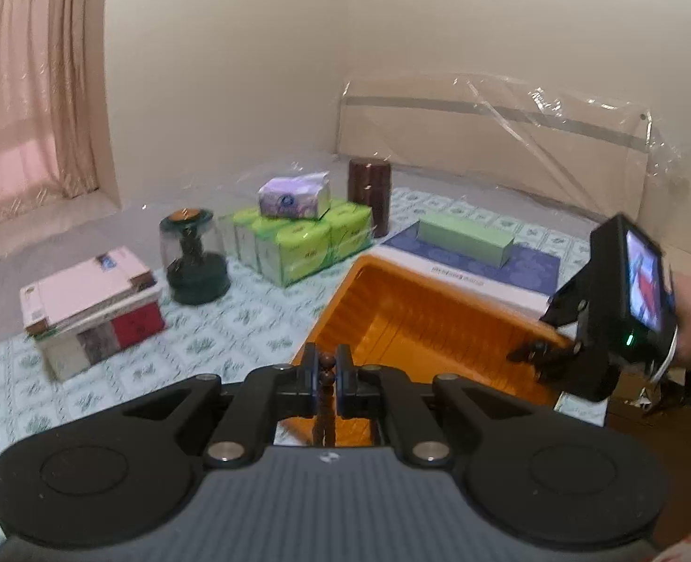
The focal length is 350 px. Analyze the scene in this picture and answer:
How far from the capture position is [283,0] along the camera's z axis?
3.989 ft

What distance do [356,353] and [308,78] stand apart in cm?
155.4

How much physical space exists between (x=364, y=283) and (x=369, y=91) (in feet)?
5.059

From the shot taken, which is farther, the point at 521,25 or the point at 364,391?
the point at 521,25

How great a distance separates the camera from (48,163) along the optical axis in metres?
1.273

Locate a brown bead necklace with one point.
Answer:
(325, 393)

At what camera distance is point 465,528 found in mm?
42

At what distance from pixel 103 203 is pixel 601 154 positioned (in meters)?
2.041

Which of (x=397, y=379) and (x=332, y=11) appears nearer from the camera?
(x=397, y=379)

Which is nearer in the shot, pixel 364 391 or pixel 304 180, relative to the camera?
pixel 364 391

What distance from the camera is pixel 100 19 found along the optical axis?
788 mm

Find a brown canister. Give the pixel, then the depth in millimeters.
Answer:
[369,194], 812 millimeters

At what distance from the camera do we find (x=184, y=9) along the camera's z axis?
942 millimetres

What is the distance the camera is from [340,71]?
1629 mm

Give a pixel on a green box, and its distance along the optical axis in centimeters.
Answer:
[465,241], 63.3 centimeters

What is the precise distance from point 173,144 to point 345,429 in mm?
1271

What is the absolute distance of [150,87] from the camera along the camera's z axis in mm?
1010

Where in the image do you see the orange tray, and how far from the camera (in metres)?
(413, 316), 0.406 metres

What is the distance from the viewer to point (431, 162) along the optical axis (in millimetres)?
1504

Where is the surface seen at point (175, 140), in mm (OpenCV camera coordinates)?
(-666, -552, 1181)

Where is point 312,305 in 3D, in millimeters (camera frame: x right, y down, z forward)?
(-55, 40, 582)

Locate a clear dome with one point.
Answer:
[193, 260]
